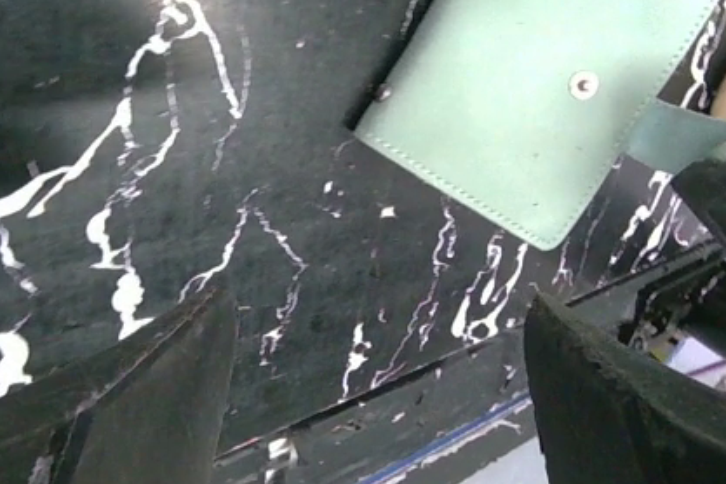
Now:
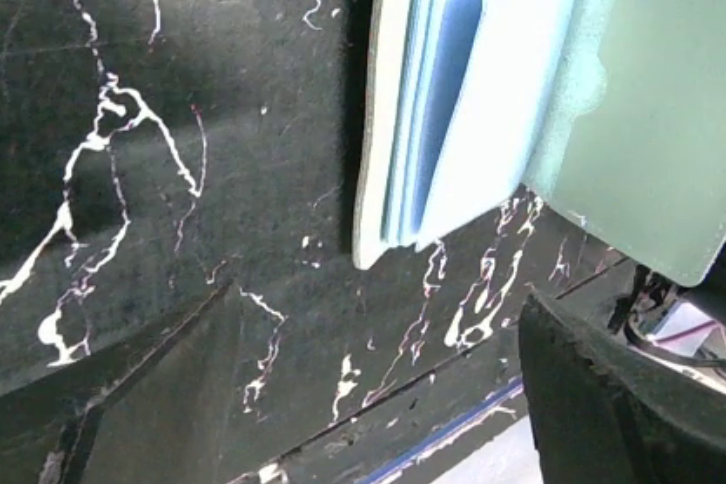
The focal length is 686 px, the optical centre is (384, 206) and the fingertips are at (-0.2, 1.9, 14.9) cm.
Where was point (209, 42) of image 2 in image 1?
out of view
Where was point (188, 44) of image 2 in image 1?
out of view
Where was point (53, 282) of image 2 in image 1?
[106, 178]
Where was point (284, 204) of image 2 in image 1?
[311, 143]
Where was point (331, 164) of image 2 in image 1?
[355, 111]
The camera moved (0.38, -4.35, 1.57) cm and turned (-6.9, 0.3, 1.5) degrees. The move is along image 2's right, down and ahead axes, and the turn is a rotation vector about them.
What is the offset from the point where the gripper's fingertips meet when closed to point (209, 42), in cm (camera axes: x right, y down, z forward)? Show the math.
Match in image 1: out of view, so can't triangulate
Depth by eye ≈ 14.8 cm
Right of the camera = (x - centre x) × depth / focal length = (209 - 384) × 14.8 / 686 = -3.8 cm
Down from the camera = (y - centre y) × depth / focal length = (42 - 206) × 14.8 / 686 = -3.5 cm
Offset = (right, down, depth) - fingertips = (-3.8, -3.5, 14.8) - (-0.2, 1.9, 14.9) = (-3.6, -5.4, -0.1) cm
Is that point where the fingertips would close? no
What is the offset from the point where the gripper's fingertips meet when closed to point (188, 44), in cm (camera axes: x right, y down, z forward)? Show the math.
Match in image 1: out of view, so can't triangulate
Depth by eye ≈ 14.4 cm
Right of the camera = (x - centre x) × depth / focal length = (188 - 384) × 14.4 / 686 = -4.1 cm
Down from the camera = (y - centre y) × depth / focal length = (44 - 206) × 14.4 / 686 = -3.4 cm
Offset = (right, down, depth) - fingertips = (-4.1, -3.4, 14.4) - (-0.2, 1.9, 14.9) = (-3.9, -5.3, -0.5) cm
Is that point where the fingertips would close? no
